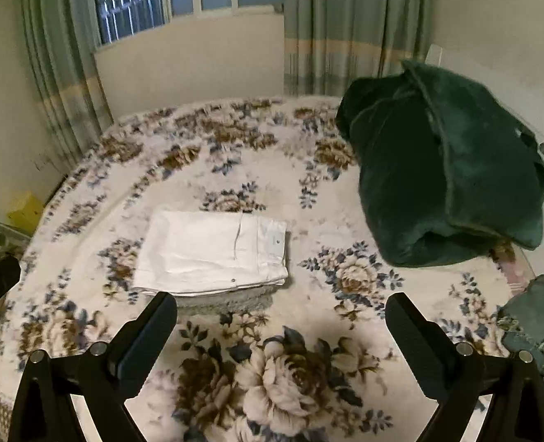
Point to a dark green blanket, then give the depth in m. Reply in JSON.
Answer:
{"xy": [443, 177], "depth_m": 0.418}

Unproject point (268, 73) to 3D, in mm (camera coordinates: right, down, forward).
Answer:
(-29, -859, 1284)

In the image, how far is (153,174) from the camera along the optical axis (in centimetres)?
78.5

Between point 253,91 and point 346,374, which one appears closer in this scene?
point 346,374

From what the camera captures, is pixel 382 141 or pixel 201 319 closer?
pixel 201 319

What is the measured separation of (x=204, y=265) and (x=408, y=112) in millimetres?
599

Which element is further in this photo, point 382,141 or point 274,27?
point 274,27

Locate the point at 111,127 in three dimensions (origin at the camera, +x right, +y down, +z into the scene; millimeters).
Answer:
(-944, -544, 1185)

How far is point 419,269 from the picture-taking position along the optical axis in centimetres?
49.6

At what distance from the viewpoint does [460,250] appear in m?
0.393

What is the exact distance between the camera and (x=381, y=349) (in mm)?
391

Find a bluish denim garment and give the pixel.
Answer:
[538,313]

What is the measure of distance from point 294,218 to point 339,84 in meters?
1.064

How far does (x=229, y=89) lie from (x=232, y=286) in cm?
132.1

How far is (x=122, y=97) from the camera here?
4.350 feet

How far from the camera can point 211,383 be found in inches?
14.46

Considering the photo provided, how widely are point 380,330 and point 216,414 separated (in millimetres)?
340

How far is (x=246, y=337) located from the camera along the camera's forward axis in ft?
1.379

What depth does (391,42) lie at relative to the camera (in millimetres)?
1014
